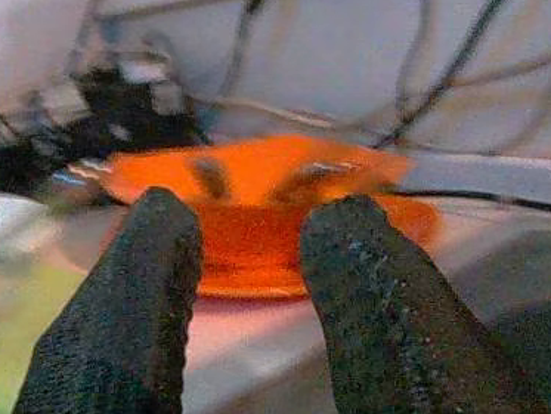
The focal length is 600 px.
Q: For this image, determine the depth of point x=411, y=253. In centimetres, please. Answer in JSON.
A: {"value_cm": 8.3}
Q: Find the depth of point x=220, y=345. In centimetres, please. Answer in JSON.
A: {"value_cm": 28.3}
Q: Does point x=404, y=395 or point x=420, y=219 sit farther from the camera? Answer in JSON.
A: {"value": "point x=420, y=219"}
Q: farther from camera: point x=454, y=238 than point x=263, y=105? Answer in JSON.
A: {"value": false}
